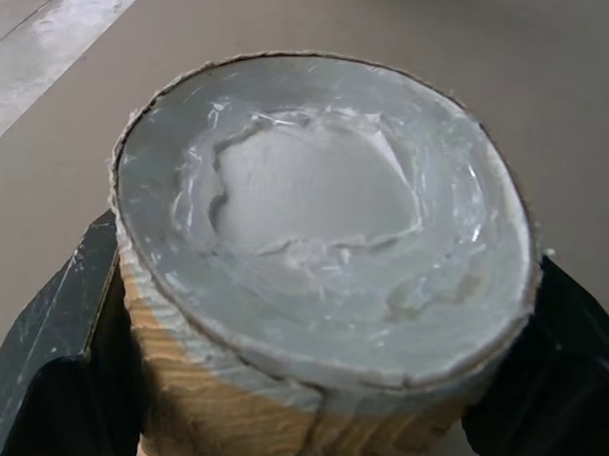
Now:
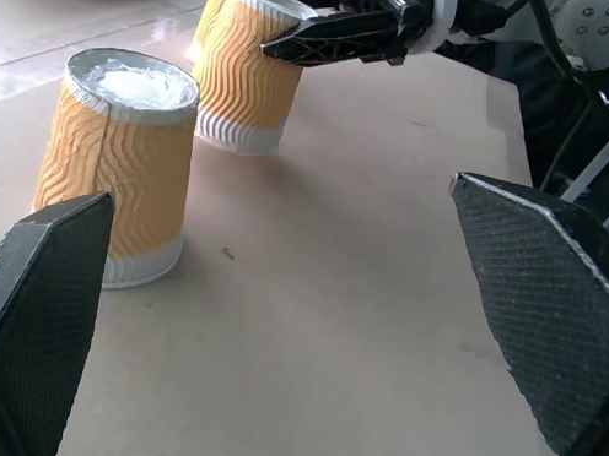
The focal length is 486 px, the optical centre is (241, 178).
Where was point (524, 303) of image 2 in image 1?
on the gripper
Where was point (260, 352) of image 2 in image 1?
out of view
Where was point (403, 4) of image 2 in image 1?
out of view
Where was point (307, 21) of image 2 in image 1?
out of view
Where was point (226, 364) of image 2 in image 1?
out of view
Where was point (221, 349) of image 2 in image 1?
out of view
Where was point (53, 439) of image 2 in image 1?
on the gripper
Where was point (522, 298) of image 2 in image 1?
on the gripper
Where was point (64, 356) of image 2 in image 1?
on the gripper
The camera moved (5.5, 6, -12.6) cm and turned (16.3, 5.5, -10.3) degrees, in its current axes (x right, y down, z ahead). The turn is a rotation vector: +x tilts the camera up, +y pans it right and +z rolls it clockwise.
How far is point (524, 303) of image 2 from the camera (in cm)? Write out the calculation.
Match in image 1: it moves with the camera, so can't triangulate
Depth ≈ 7.2 cm
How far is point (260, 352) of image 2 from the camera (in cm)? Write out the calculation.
Match in image 1: out of view, so can't triangulate
Depth ≈ 20.1 cm
